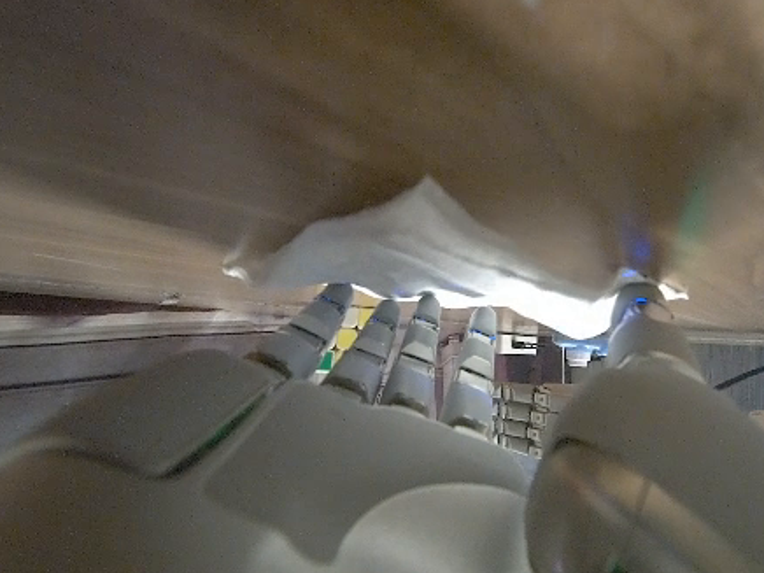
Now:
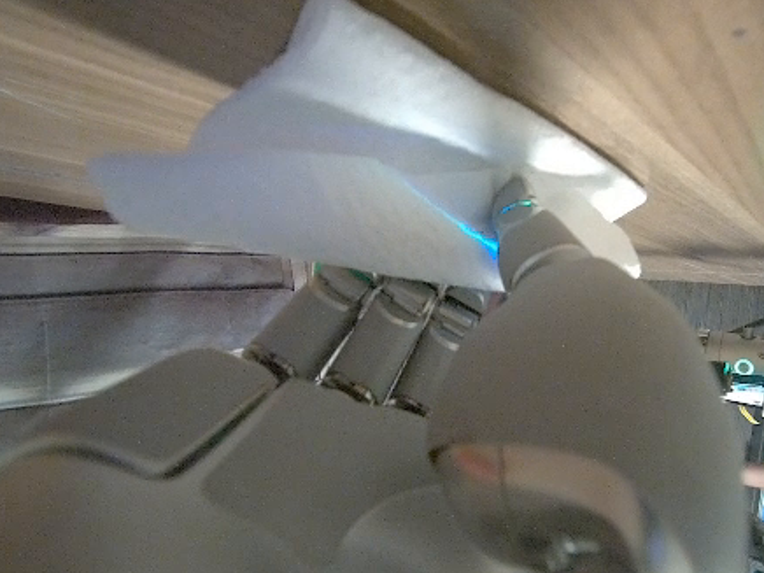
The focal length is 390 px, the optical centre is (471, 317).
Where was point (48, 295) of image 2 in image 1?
[72, 380]
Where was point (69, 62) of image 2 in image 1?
[129, 253]
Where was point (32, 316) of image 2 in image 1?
[56, 400]
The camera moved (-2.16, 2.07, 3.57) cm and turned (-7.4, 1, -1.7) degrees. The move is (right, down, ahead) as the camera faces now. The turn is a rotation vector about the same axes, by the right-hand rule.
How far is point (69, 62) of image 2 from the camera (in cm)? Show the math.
Match in image 1: (129, 253)
Lens distortion: small, but non-square pixels can throw off triangulation
Depth ~ 11.2 cm
